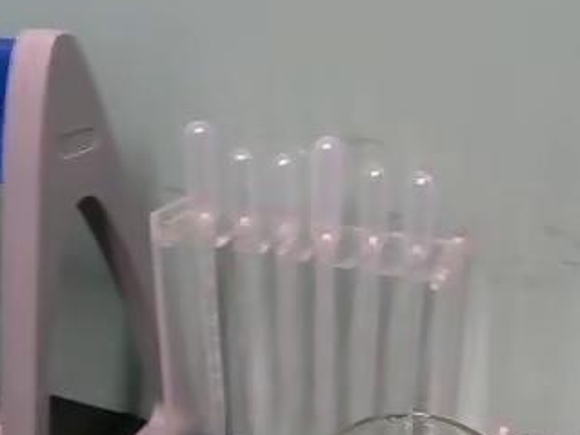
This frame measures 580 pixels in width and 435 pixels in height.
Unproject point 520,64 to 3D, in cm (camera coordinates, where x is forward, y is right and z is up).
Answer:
(34.0, 11.1, 7.4)

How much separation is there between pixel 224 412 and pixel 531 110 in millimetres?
257

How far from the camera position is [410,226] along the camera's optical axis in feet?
1.229

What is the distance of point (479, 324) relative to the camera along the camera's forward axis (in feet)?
1.280

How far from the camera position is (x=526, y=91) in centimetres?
34.3

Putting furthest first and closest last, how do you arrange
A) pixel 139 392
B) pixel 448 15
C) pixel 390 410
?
pixel 139 392, pixel 390 410, pixel 448 15

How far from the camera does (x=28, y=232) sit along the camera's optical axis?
351mm

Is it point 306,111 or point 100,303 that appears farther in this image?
point 100,303

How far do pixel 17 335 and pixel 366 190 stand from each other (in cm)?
18.8

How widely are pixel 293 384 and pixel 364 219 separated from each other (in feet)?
0.448

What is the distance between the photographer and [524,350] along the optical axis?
383mm

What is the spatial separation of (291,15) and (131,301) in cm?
19.1

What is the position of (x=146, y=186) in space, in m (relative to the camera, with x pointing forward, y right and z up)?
(0.463, -0.088, 0.018)

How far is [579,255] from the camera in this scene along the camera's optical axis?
0.354m

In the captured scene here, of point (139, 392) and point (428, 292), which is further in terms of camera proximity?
point (139, 392)

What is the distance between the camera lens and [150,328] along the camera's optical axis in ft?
1.482

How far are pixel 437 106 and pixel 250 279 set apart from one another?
157mm

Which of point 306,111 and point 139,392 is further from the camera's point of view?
point 139,392

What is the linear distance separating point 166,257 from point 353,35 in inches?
5.90

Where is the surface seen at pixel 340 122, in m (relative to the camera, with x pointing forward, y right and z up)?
(0.392, 0.028, 0.051)

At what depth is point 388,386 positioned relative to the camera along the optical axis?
42.5 centimetres

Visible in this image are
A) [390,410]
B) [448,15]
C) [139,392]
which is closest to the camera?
[448,15]

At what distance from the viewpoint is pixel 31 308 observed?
0.354 m
